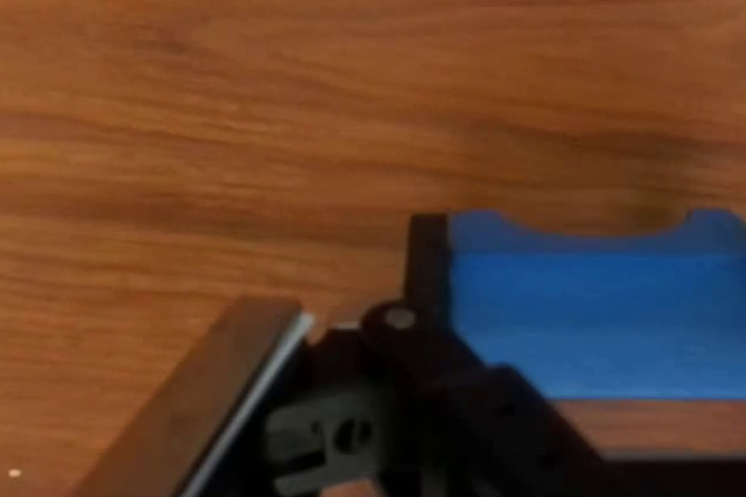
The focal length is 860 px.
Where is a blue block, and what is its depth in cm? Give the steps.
Position in the image: (627, 319)
Edges: (611, 238), (611, 398)
Apparent size = 398 - 238 = 160 px
Actual size ≈ 3.0 cm
Depth = focal length * actual size / apparent size = 860 * 3.0 / 160 = 16.1 cm
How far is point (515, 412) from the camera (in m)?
0.092
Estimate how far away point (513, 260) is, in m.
0.158
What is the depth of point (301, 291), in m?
0.216
